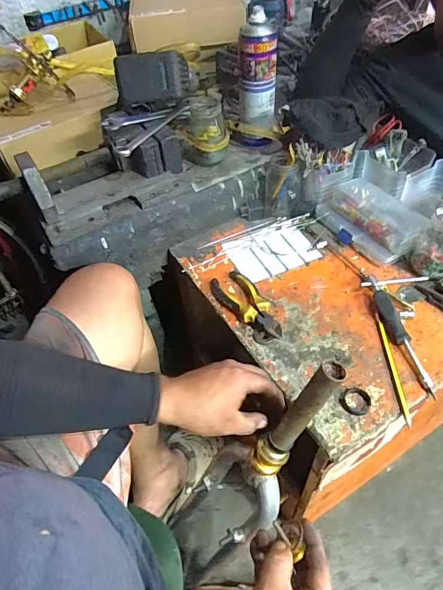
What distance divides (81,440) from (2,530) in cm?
22.2

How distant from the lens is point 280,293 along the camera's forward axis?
64.3 centimetres

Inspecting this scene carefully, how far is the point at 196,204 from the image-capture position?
2.370 ft

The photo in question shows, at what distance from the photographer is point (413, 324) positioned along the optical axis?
0.59m

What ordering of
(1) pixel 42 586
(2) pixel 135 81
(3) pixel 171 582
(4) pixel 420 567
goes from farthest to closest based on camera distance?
(4) pixel 420 567 → (2) pixel 135 81 → (3) pixel 171 582 → (1) pixel 42 586

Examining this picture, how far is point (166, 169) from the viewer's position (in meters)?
0.69

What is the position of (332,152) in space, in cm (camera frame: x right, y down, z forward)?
(19.4, -25.0, 70.7)

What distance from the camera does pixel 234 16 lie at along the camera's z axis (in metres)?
0.94

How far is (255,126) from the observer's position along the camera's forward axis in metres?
0.76

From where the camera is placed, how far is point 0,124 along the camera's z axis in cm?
80.9

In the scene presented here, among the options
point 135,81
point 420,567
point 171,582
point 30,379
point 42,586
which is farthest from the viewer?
point 420,567

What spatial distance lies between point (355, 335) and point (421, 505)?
0.52m

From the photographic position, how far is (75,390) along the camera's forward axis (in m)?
0.47

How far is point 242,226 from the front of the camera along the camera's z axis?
0.76 meters

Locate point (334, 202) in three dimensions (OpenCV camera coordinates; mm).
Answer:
(208, -172, 747)

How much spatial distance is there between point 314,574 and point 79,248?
53.2 cm

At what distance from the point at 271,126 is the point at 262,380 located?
0.49 meters

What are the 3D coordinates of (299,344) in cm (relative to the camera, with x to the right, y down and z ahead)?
(11.1, 7.0, 58.3)

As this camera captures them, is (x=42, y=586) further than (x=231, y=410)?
No

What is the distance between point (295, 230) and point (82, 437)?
0.48 metres

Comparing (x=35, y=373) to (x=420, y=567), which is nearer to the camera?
(x=35, y=373)

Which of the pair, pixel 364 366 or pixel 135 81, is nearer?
pixel 364 366

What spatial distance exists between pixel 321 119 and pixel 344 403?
46.3 cm
